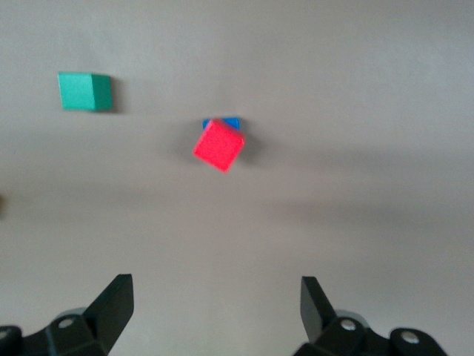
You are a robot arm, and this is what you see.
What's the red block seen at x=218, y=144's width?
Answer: 5.0 cm.
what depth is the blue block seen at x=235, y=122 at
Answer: 39.5 cm.
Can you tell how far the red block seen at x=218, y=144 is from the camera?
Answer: 35.1 cm.
